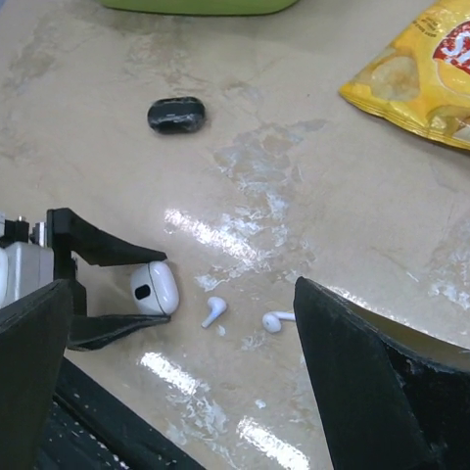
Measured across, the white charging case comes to 1.7 inches.
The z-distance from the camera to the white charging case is 14.3 inches.
